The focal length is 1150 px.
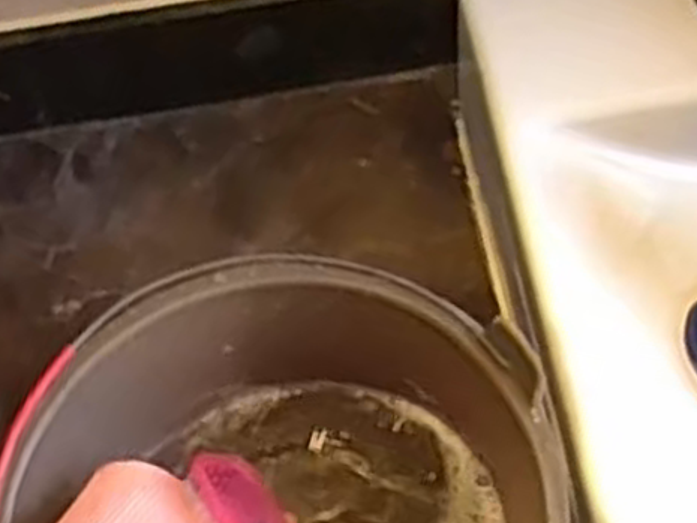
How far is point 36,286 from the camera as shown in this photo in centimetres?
84.0

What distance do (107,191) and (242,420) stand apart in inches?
9.94

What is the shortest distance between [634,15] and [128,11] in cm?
34.1

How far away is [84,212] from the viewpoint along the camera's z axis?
859 millimetres

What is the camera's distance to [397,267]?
2.670ft

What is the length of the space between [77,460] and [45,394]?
0.04 metres

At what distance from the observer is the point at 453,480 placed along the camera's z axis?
651mm

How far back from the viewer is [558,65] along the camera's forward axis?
712 millimetres

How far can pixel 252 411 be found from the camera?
690 millimetres

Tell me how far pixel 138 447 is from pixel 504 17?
34.1 centimetres

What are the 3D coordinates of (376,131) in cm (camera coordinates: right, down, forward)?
(2.2, -9.5, 86.1)

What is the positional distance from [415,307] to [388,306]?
1.6 centimetres

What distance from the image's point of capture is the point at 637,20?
0.71m

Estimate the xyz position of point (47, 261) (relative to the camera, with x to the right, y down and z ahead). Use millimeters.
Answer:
(-214, 2, 847)

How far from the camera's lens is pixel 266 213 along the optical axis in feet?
2.79

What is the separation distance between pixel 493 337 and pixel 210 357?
165 mm

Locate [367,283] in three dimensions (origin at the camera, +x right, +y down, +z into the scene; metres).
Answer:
(0.011, 0.012, 0.613)

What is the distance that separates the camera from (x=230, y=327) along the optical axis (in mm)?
646
